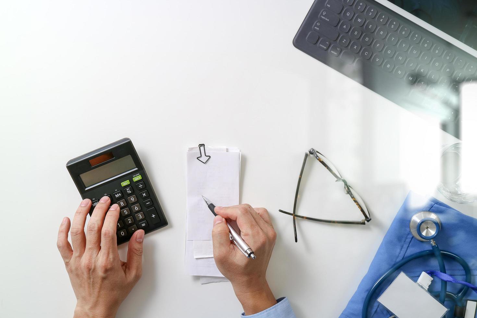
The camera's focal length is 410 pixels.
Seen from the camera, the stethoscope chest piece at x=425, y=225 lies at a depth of 636 millimeters.
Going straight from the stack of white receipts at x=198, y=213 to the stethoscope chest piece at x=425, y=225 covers 349 millimeters.
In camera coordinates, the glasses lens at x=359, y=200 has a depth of 667 millimeters.
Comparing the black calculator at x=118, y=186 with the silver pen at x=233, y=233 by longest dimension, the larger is the black calculator.
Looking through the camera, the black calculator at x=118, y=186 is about 626 millimeters away.
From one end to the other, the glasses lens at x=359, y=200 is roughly 60 millimeters.
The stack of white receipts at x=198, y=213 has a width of 77 millimeters.
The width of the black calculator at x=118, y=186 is 107 millimeters.
